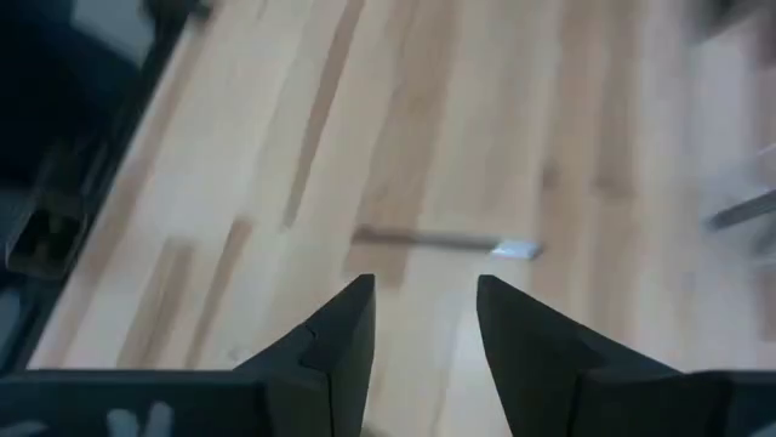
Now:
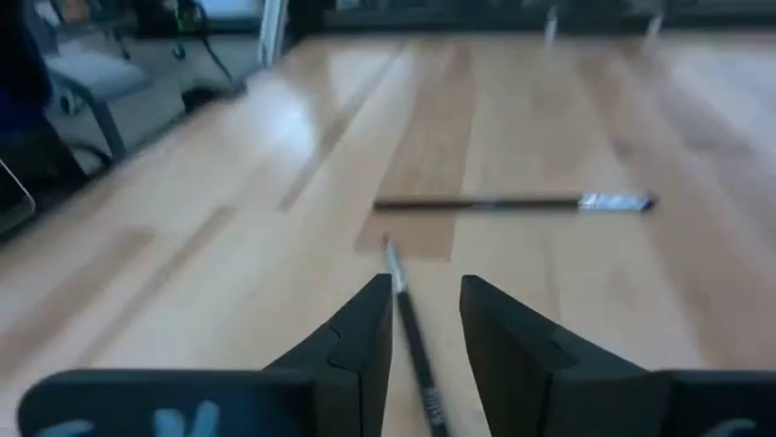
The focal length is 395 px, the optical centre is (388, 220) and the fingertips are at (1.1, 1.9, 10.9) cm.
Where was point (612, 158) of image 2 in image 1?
[535, 194]
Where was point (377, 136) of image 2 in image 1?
[356, 133]
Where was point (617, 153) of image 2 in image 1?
[542, 186]
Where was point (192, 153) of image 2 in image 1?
[190, 131]
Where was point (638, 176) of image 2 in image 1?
[544, 220]
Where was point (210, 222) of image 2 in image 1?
[233, 237]
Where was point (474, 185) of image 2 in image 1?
[428, 217]
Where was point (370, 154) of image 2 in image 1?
[350, 162]
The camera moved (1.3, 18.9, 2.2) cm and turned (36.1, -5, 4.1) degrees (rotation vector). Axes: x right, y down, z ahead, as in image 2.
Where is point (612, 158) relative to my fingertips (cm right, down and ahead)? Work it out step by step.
In image 1: (535, 194)
Lens distortion: small
Corrected for the turn = (535, 194) rotated by (-36.1, 5, -4.1) degrees = (614, 459)
Disparity in y = 459 - 158 = 301 px
Pixels from centre = 459 - 220 = 239 px
Depth = (focal length × move down - pixels from centre × move ahead) / disparity = (395 × 18.9 - 239 × 2.2) / 301 = (7465.5 - 525.8) / 301 = 6939.7 / 301 = 23.1 cm
Right of the camera = (x - centre x) × depth / focal length = (612 - 388) × 23.1 / 395 = 13.1 cm
Down from the camera = (y - centre y) × depth / focal length = (158 - 220) × 23.1 / 395 = -3.6 cm
From the fingertips = (right, down, depth) - fingertips = (13.1, -3.6, 23.1) - (1.1, 1.9, 10.9) = (12.0, -5.5, 12.2) cm
Is that point where the fingertips would close? no
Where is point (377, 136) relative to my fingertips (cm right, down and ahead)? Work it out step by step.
In image 1: (356, 133)
Lens distortion: small
Corrected for the turn = (356, 133) rotated by (-36.1, 5, -4.1) degrees = (394, 394)
Disparity in y = 394 - 136 = 258 px
Pixels from centre = 394 - 220 = 174 px
Depth = (focal length × move down - pixels from centre × move ahead) / disparity = (395 × 18.9 - 174 × 2.2) / 258 = (7465.5 - 382.8) / 258 = 7082.7 / 258 = 27.5 cm
Right of the camera = (x - centre x) × depth / focal length = (377 - 388) × 27.5 / 395 = -0.8 cm
Down from the camera = (y - centre y) × depth / focal length = (136 - 220) × 27.5 / 395 = -5.8 cm
From the fingertips = (right, down, depth) - fingertips = (-0.8, -5.8, 27.5) - (1.1, 1.9, 10.9) = (-1.9, -7.7, 16.6) cm
Is that point where the fingertips would close? no
